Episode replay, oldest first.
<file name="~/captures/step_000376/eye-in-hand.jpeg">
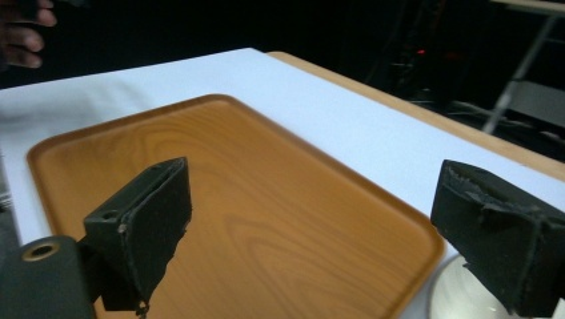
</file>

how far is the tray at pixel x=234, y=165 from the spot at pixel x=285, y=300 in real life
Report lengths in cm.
16.7cm.

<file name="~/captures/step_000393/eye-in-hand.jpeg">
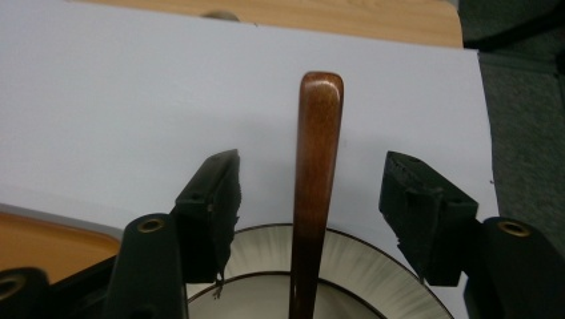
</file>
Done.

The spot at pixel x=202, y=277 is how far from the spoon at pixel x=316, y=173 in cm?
4.2cm.

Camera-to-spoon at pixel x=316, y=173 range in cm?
7.0cm.

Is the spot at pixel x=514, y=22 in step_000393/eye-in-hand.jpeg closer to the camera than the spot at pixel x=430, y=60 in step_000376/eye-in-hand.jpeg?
Yes.

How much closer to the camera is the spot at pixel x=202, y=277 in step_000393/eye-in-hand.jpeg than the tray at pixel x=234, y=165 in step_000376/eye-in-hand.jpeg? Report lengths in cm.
25.5cm.

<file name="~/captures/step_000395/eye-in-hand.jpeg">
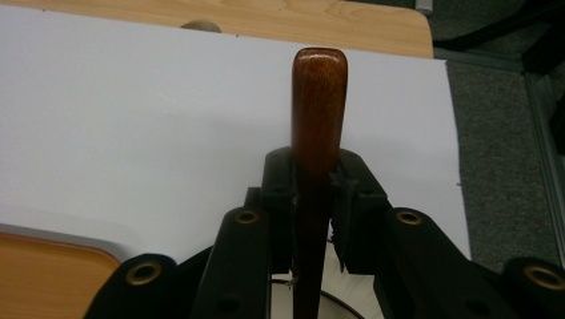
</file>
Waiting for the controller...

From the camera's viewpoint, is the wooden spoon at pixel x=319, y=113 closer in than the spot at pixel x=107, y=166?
Yes.

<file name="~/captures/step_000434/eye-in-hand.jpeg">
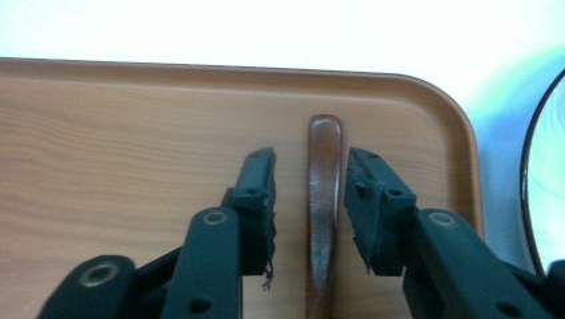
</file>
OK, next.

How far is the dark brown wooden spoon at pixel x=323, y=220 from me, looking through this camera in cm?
12.5cm.

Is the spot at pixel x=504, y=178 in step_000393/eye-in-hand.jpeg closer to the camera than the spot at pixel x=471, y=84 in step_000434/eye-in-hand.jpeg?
No.

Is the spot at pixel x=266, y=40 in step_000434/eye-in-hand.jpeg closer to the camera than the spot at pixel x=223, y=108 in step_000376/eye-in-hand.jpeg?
Yes.

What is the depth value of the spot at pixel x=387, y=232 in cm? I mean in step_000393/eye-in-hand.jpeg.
19.0cm.

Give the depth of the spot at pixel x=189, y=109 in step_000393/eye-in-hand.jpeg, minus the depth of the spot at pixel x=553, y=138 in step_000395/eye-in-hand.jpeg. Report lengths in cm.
-78.3cm.

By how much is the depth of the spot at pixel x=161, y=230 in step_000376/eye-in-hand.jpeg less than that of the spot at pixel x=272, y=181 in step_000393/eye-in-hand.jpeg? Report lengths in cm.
13.2cm.

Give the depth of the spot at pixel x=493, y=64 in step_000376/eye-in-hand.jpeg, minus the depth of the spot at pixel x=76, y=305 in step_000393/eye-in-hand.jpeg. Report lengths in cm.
171.6cm.

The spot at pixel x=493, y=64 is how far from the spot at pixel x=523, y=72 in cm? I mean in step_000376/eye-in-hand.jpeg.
39.9cm.

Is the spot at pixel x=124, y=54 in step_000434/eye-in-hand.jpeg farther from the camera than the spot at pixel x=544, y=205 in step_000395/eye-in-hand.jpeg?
No.

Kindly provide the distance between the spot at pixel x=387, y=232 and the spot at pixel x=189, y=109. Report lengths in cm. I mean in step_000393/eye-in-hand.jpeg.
17.6cm.

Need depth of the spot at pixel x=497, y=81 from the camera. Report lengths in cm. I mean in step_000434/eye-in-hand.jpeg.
14.4cm.

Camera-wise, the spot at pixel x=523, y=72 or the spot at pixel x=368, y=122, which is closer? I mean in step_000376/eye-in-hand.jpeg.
The spot at pixel x=368, y=122.

